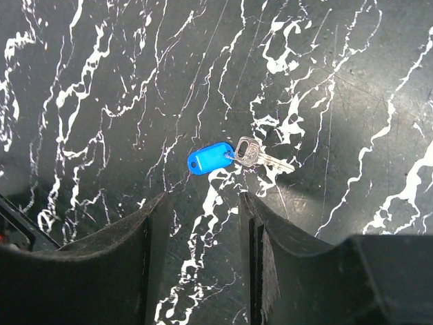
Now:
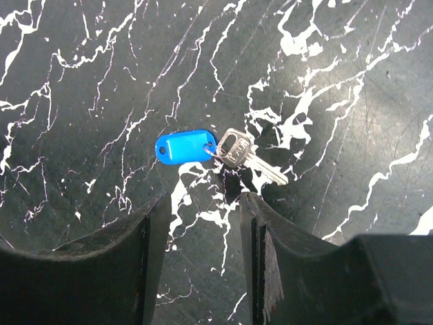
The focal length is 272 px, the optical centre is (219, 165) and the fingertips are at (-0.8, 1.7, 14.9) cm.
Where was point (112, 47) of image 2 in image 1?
[144, 95]
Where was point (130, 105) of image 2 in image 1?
[164, 135]
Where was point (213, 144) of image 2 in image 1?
[231, 152]
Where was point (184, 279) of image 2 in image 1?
[227, 268]
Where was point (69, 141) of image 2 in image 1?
[121, 172]
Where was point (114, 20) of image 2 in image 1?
[143, 75]
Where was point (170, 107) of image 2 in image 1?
[194, 130]
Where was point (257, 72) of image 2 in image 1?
[254, 90]
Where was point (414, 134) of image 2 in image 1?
[383, 112]
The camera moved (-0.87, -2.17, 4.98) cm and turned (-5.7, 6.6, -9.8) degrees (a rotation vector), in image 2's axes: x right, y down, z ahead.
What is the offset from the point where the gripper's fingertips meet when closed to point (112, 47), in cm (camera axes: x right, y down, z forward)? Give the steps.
Match in image 1: (144, 95)
Lens distortion: small, but there's too little parallax to triangulate reliably
Depth by eye ≈ 20.3 cm
Right of the camera = (x - centre x) × depth / focal length = (112 - 219) × 20.3 / 272 = -8.0 cm
Down from the camera = (y - centre y) × depth / focal length = (47 - 165) × 20.3 / 272 = -8.8 cm
Offset = (right, down, depth) - fingertips = (-8.0, -8.8, 20.3) - (-0.8, 1.7, 14.9) = (-7.2, -10.5, 5.4) cm
If I closed now, would that point be between the fingertips? no
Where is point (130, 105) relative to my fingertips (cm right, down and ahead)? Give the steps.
Match in image 1: (164, 135)
Lens distortion: small
Without the rotation = (164, 135) rotated by (5.7, -6.6, 9.8) degrees = (138, 94)
Parallax in y = 94 - 105 = -11 px
Pixels from centre = 94 - 165 = -71 px
Depth = (focal length × move down - pixels from centre × move ahead) / parallax = (272 × (-2.17) - (-71) × 4.98) / (-11) = (-590.24 - (-353.58)) / (-11) = -236.66 / (-11) = 21.5 cm
Right of the camera = (x - centre x) × depth / focal length = (130 - 219) × 21.5 / 272 = -7.0 cm
Down from the camera = (y - centre y) × depth / focal length = (105 - 165) × 21.5 / 272 = -4.7 cm
Offset = (right, down, depth) - fingertips = (-7.0, -4.7, 21.5) - (-0.8, 1.7, 14.9) = (-6.2, -6.4, 6.6) cm
If I closed now, would that point be between the fingertips? no
